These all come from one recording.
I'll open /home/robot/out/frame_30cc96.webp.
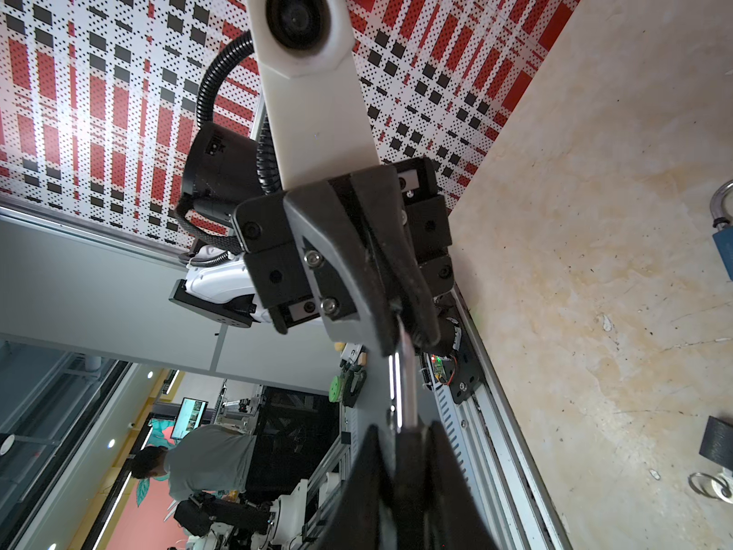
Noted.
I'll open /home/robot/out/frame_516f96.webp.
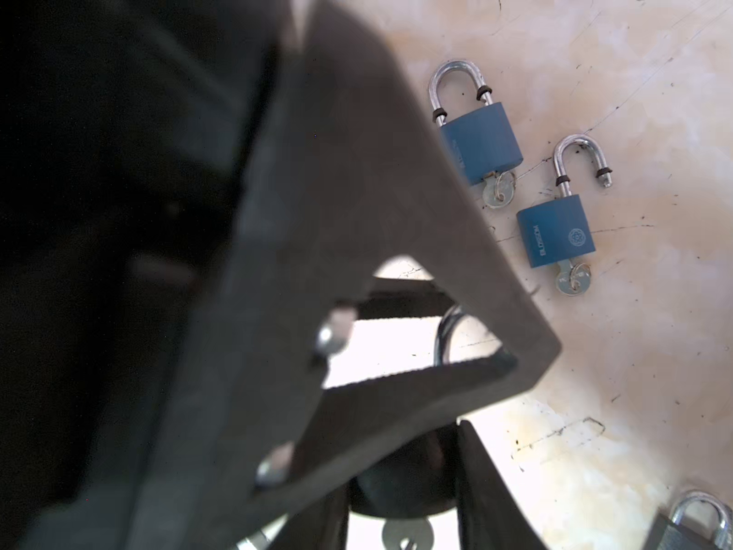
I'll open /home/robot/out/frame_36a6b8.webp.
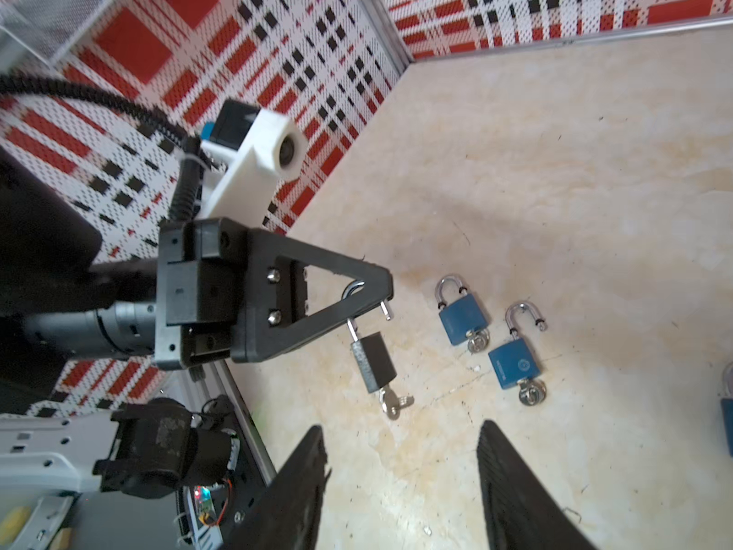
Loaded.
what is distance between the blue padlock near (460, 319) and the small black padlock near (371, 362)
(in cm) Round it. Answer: Around 18 cm
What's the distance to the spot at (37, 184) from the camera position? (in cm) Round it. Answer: Around 16 cm
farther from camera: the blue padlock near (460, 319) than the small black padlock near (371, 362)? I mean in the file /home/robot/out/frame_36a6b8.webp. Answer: Yep
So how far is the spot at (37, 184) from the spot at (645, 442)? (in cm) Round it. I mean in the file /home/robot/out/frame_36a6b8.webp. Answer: Around 40 cm
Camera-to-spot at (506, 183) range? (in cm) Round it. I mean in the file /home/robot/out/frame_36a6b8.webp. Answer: Around 39 cm
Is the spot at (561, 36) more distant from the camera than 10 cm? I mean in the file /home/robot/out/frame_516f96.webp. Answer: Yep
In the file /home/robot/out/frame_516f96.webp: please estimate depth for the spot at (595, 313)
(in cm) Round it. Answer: Around 18 cm
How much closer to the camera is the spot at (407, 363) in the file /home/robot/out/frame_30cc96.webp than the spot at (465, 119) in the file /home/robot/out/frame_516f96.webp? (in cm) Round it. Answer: 11 cm
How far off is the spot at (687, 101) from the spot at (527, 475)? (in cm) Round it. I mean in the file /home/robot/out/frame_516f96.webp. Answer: Around 24 cm
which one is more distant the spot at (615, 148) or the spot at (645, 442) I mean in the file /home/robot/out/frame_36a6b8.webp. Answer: The spot at (615, 148)
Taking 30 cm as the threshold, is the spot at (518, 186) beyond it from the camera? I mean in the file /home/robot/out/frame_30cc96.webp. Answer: Yep
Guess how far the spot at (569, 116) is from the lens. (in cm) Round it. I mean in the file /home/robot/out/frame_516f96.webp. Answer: Around 19 cm
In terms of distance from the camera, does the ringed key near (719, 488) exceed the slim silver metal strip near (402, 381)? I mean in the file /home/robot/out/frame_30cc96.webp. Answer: Yep
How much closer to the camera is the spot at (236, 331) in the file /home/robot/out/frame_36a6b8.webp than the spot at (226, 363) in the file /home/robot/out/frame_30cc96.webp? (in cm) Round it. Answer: 85 cm
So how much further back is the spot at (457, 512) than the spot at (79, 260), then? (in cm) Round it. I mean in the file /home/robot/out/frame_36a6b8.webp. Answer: Around 10 cm
